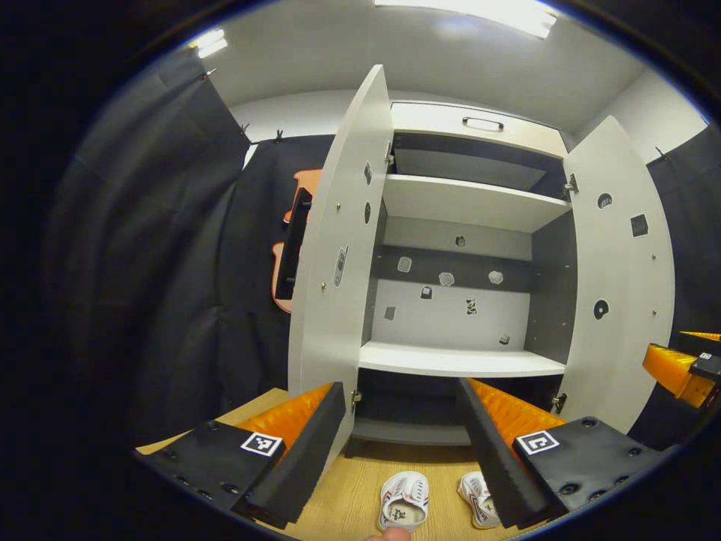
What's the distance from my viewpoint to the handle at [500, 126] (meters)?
0.462m
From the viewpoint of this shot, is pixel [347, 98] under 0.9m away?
no
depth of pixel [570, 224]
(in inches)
15.9in
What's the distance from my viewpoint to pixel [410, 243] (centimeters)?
73.4cm
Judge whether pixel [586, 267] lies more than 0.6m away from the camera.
no
